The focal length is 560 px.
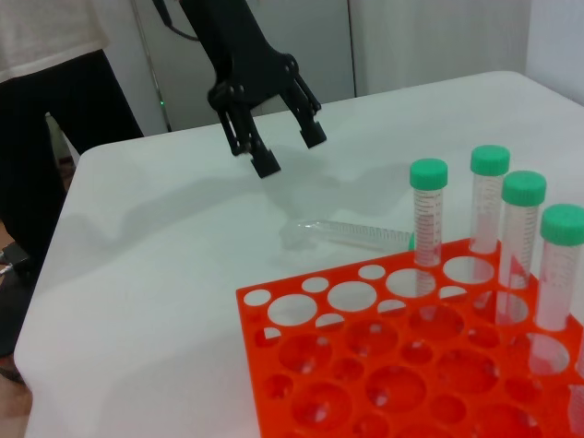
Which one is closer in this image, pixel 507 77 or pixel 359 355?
pixel 359 355

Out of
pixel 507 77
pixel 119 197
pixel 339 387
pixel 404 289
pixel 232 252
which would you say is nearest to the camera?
pixel 339 387

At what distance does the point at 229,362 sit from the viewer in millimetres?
390

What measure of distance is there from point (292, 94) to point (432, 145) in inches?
9.58

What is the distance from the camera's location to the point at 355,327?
30.9 cm

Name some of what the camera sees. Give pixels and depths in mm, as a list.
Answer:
- person [79, 94]: 1342 mm

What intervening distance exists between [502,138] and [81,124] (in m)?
1.07

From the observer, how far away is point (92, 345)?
42.0 centimetres

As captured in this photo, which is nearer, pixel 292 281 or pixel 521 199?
pixel 521 199

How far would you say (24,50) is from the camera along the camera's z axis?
1182mm

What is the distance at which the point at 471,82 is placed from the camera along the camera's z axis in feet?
2.63

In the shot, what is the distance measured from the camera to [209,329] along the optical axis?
0.42 m

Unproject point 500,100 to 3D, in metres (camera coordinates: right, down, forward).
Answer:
(0.274, -0.155, 0.736)

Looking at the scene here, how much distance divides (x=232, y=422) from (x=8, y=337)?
1.44m

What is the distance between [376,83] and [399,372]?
143.6 centimetres

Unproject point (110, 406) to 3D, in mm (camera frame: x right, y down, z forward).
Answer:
(-119, 123, 370)

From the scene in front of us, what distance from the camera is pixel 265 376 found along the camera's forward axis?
28.6 centimetres

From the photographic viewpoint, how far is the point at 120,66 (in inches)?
76.28
